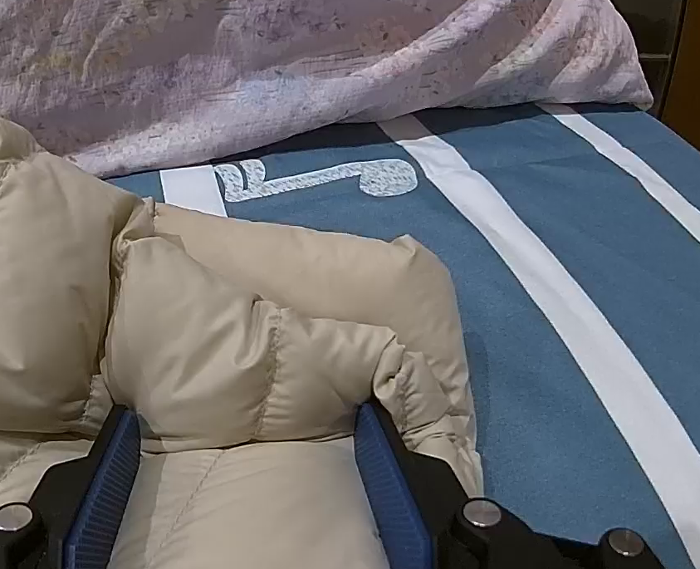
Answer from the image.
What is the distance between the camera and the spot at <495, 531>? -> 0.074 m
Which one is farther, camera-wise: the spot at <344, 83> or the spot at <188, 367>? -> the spot at <344, 83>
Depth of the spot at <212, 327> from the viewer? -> 0.107 m
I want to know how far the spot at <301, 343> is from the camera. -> 0.111 m
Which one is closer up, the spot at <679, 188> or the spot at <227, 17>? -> the spot at <227, 17>
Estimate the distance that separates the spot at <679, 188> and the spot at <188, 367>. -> 0.313 m
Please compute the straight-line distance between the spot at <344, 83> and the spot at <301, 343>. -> 0.191 m
